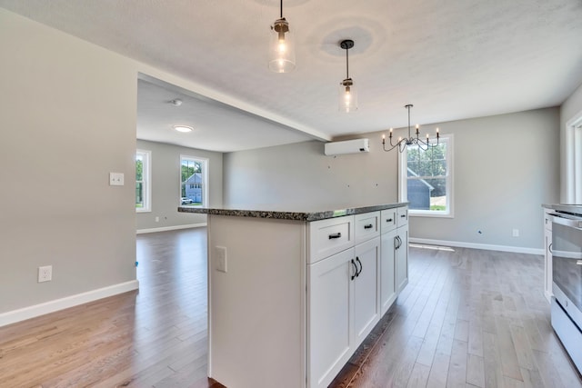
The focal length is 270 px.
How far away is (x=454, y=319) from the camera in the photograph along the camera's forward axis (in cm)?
216

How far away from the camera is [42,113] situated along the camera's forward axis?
85.3 inches

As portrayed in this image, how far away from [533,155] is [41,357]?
634 centimetres

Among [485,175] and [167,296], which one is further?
[485,175]

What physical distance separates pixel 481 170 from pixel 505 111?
1.02 meters

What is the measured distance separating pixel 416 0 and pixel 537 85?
2698mm

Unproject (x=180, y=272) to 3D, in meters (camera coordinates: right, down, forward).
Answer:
(-1.40, 0.99, 3.40)

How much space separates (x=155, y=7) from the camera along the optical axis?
1.98m

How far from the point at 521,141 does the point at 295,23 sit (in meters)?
4.50

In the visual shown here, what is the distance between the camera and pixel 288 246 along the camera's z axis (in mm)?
1161

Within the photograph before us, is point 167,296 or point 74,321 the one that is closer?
point 74,321

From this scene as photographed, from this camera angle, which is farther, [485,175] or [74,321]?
[485,175]

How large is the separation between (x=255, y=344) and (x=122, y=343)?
1.10 meters

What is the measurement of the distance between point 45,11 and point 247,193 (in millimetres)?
6337

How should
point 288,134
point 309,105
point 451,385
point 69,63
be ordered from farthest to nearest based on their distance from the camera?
point 288,134 → point 309,105 → point 69,63 → point 451,385

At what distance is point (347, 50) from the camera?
100 inches

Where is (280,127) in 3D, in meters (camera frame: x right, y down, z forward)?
(-0.21, -1.32, 5.35)

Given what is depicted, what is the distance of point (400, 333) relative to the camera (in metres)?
1.94

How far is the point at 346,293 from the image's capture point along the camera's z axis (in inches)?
57.0

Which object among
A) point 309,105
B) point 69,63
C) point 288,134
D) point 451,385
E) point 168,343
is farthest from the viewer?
point 288,134

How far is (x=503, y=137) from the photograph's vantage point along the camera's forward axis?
463cm

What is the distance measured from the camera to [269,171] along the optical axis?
7680mm

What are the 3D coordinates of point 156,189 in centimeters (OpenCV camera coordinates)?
(-350, -12, 702)
